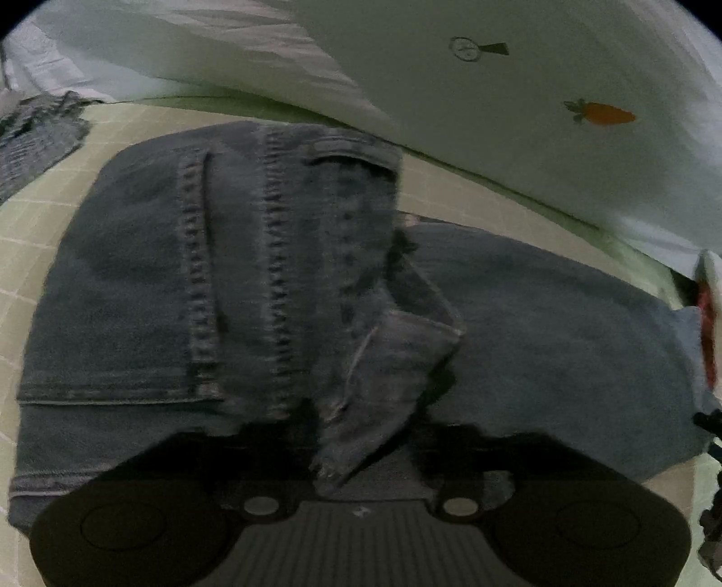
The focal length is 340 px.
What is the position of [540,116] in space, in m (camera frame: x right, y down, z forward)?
(0.166, -0.204, 0.235)

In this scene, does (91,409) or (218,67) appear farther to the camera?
(218,67)

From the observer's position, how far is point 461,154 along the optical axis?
0.306 m

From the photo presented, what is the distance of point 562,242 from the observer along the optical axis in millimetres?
327

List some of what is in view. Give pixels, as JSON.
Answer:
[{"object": "green checked sheet", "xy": [27, 253]}]

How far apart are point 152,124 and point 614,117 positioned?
0.463 m

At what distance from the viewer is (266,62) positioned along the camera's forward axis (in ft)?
0.773

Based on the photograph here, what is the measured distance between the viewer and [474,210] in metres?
0.303

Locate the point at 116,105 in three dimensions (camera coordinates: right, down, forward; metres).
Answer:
(-0.309, -0.289, 0.264)

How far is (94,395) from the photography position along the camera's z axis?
11.1 centimetres

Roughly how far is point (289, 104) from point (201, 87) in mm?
108

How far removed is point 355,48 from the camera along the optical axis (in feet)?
0.717

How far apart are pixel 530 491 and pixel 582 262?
0.356 m

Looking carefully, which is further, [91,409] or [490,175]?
[490,175]

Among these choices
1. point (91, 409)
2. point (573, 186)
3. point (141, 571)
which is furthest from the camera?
point (573, 186)

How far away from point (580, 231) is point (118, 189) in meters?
0.463

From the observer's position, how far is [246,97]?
0.284 metres

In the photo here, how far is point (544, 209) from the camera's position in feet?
1.126
